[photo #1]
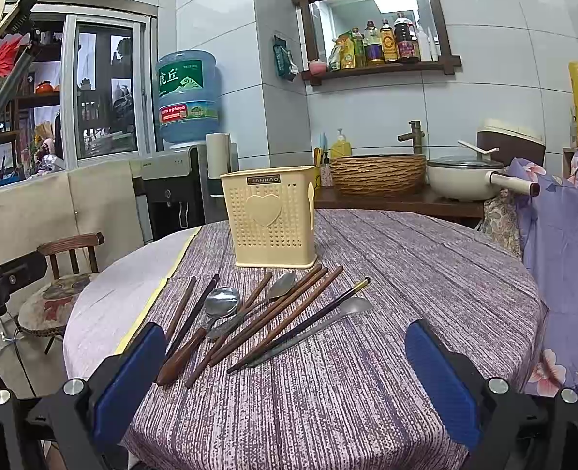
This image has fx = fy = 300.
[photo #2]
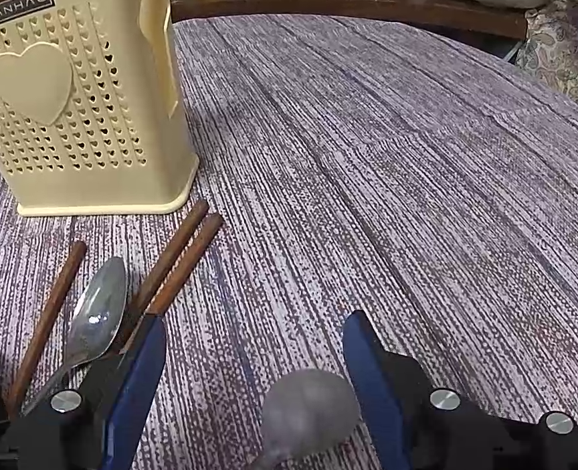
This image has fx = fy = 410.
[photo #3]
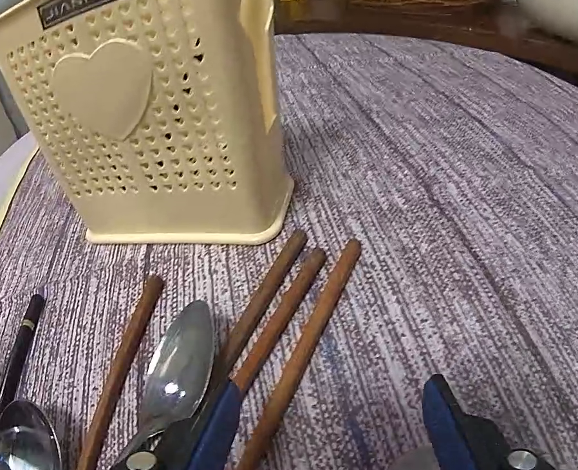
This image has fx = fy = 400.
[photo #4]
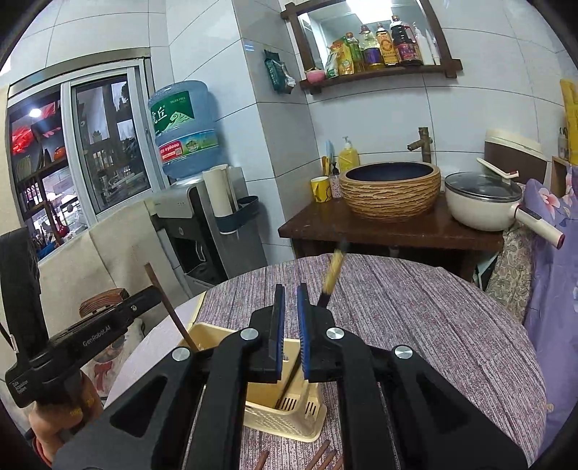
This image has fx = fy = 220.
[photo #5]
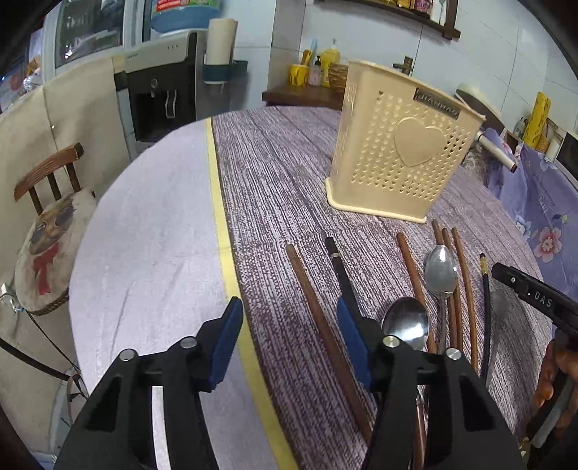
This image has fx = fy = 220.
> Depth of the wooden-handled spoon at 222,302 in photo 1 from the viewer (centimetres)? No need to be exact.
34 cm
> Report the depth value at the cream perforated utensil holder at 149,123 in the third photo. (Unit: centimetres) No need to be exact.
17 cm
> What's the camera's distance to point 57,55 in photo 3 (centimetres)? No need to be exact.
14 cm
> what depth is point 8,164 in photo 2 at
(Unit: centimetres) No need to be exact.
22 cm
